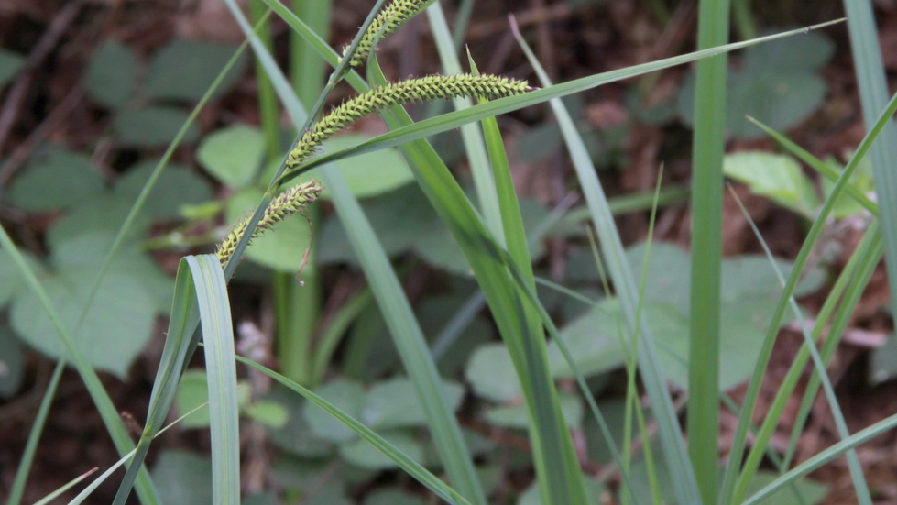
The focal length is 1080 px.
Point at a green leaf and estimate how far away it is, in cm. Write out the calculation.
Pixel: (771, 86)
Edge pixels: (686, 123), (833, 52)
Size in pixels = √((833 − 686)² + (123 − 52)²) = 163 px
Actual size ≈ 4.9 cm
Distance = focal length × actual size ÷ size in pixels = 1080 × 4.9 ÷ 163 = 32.5 cm
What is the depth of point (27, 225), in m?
0.398
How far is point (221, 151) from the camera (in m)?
0.299
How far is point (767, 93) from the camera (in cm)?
32.6
